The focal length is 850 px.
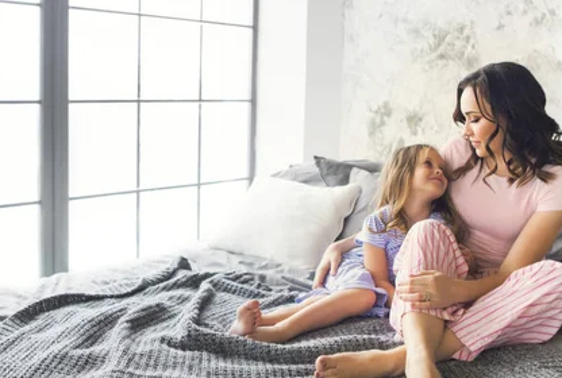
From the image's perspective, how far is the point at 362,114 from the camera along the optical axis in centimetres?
404

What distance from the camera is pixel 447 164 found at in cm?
234

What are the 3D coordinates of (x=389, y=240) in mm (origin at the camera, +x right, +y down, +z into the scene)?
(288, 138, 2278)

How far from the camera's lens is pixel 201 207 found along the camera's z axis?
4.08m

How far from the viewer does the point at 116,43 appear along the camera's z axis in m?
3.57

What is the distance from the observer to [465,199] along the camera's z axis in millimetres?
2281

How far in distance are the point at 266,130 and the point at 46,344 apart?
8.00ft

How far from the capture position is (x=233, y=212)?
3016 millimetres

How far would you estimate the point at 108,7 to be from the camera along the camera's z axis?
3516 mm

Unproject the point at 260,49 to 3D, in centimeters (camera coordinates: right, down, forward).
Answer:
(-10, -68, 419)

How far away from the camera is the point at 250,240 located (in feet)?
9.47

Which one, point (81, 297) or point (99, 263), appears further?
point (99, 263)

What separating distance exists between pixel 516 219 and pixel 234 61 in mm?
2242

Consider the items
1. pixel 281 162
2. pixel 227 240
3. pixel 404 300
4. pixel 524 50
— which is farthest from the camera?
pixel 281 162

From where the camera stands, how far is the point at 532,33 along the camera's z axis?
11.4 ft

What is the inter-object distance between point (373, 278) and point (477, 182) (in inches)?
14.8

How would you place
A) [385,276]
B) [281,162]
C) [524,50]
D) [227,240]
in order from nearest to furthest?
[385,276] → [227,240] → [524,50] → [281,162]

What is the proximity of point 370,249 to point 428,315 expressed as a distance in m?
0.42

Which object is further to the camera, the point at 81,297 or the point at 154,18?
the point at 154,18

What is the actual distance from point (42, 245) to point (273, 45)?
1.52 m

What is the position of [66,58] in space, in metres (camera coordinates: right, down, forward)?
(-0.82, -0.50, 3.25)

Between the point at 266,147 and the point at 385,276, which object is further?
the point at 266,147

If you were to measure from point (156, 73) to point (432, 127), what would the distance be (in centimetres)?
125
